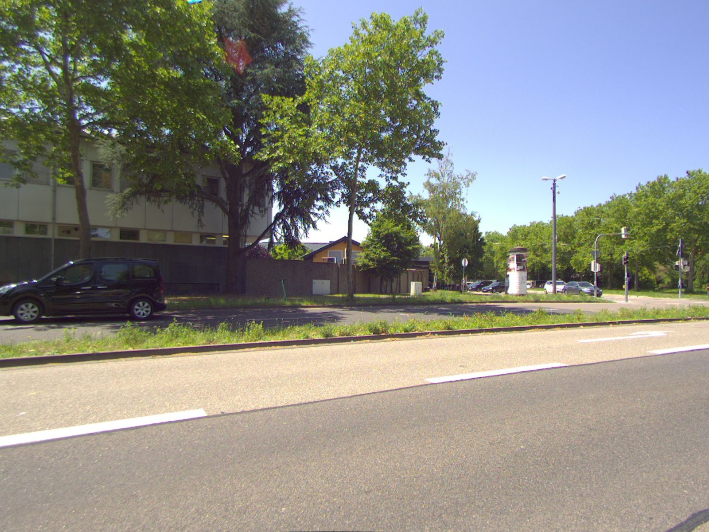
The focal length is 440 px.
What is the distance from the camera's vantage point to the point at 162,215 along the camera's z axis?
25.3 m

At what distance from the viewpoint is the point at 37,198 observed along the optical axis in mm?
22014

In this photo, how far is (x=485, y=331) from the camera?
11.2 meters

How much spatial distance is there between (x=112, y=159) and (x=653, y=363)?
2207 cm

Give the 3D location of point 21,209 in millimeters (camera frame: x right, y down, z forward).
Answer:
(-17134, -2818, 21638)

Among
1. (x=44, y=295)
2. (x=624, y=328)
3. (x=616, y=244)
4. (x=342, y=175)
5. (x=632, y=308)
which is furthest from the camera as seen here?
(x=616, y=244)

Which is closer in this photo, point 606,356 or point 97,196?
point 606,356

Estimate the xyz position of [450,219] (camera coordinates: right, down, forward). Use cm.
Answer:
(900, -421, 4174)

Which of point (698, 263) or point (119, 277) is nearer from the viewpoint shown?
point (119, 277)

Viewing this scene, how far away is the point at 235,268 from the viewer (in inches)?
991

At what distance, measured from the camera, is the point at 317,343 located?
8776mm

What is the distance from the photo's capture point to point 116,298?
12016mm

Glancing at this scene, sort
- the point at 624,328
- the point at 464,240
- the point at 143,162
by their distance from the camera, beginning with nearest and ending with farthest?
the point at 624,328 → the point at 143,162 → the point at 464,240

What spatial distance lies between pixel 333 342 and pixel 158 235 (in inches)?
812

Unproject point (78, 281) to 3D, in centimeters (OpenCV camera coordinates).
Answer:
(-757, 42, 1161)

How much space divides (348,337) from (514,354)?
3.38 m

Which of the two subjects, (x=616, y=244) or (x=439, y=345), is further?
(x=616, y=244)

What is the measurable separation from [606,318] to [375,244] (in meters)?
21.4

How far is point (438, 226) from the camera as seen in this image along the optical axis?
4355cm

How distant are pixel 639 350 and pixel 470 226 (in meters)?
34.1

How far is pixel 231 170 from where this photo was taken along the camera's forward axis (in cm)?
2510

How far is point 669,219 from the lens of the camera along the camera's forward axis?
62253 millimetres

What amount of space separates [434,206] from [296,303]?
27.9 m
